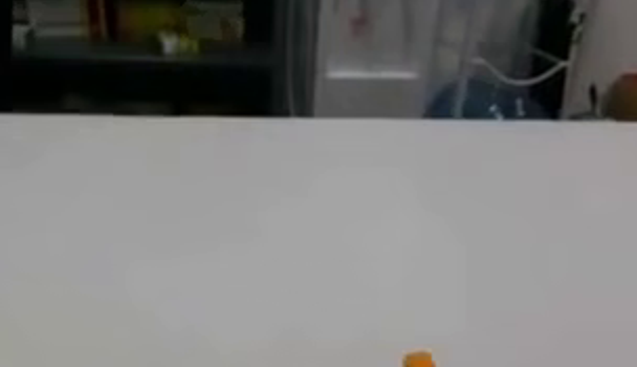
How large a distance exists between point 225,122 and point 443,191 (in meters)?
0.204

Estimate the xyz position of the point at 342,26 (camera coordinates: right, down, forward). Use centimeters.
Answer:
(6.1, -37.0, 166.8)

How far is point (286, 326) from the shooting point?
0.382 metres

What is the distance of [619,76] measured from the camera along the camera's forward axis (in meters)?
2.295

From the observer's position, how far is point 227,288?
41.0 centimetres

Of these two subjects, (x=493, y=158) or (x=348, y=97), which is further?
(x=348, y=97)

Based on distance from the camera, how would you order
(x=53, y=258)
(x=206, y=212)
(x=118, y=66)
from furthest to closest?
(x=118, y=66) → (x=206, y=212) → (x=53, y=258)

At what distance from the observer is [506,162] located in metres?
0.583

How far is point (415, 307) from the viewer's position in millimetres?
403

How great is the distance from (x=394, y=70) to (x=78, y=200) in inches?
52.86

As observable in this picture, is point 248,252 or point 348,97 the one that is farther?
point 348,97

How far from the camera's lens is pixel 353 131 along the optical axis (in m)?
0.616

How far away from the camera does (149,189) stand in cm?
50.3

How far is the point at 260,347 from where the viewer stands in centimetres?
36.7

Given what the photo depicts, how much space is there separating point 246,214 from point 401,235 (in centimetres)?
10.8

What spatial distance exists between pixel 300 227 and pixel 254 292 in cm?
7.8

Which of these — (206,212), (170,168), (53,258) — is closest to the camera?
(53,258)

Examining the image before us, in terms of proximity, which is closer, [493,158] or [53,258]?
[53,258]

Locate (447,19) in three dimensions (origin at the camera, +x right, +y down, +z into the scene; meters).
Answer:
(0.362, -0.453, 1.926)

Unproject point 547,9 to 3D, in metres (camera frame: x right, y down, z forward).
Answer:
(0.685, -0.517, 2.029)

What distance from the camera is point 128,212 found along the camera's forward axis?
47.6cm

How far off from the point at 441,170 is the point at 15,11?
149.6 centimetres

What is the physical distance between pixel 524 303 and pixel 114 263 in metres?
0.251
